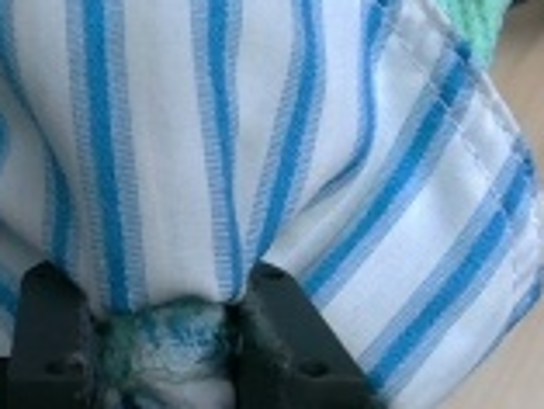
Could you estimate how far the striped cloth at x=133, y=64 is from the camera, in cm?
8.4 cm

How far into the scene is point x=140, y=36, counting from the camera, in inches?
3.3 in

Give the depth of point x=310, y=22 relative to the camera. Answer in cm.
9.6 cm

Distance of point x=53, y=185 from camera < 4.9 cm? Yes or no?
no

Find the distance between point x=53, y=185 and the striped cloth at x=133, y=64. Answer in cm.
1.7 cm

